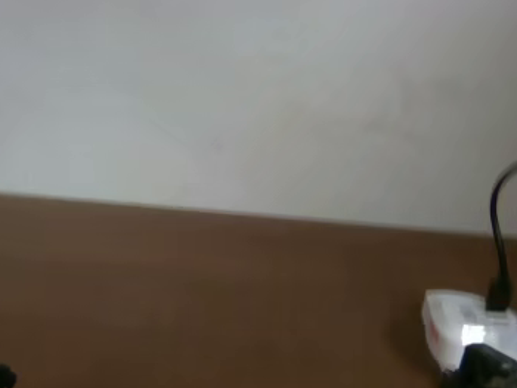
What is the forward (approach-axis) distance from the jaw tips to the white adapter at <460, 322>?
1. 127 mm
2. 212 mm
2
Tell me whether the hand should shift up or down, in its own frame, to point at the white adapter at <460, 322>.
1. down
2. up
1
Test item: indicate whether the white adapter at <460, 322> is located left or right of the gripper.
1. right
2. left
1
